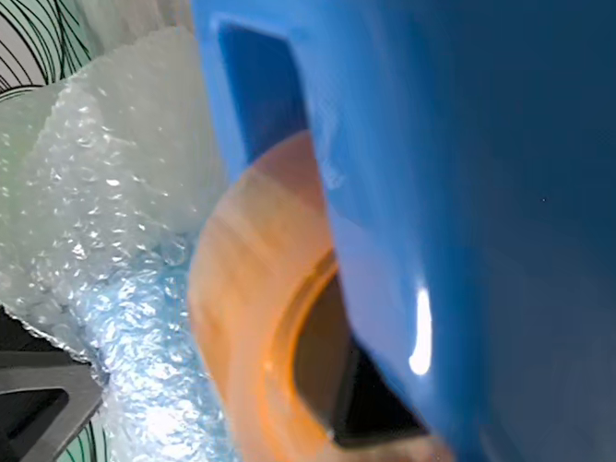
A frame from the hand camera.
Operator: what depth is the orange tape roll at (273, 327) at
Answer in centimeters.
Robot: 7.2 cm
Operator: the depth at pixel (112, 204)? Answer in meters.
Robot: 0.214 m
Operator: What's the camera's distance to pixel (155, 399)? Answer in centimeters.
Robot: 22.3 cm
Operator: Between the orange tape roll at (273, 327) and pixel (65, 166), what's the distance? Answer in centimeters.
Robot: 16.9 cm
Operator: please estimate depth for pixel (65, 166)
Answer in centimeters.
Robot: 21.9 cm
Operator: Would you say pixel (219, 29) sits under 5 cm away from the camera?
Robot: no
